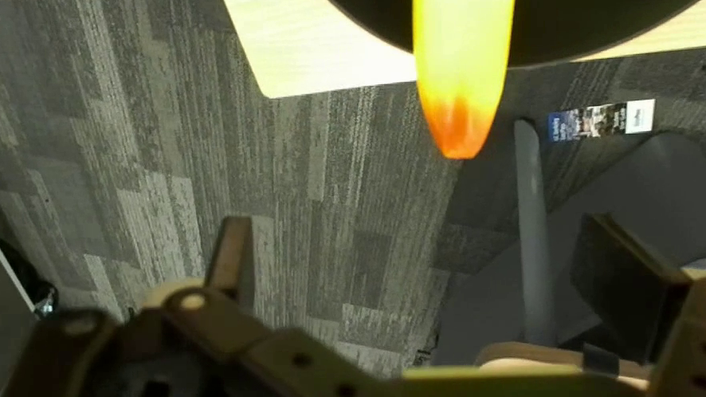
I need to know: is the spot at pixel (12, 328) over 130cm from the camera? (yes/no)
Yes
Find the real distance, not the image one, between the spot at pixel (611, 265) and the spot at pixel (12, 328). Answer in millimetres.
2349mm
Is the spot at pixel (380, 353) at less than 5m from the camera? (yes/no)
Yes
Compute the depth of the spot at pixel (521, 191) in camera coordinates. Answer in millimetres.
1213mm
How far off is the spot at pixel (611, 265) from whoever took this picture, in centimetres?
14.5cm
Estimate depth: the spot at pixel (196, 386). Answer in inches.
4.2in
